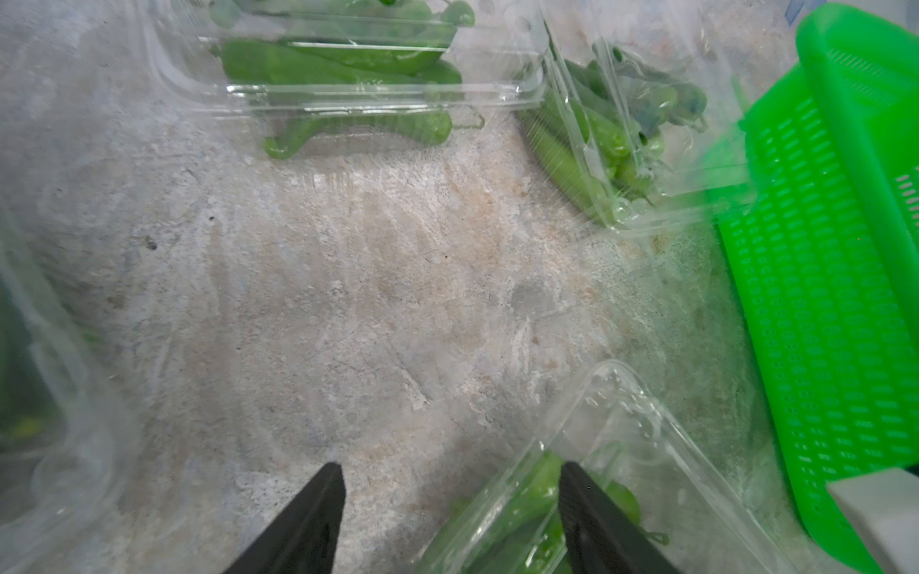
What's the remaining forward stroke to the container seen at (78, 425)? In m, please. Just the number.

0.028

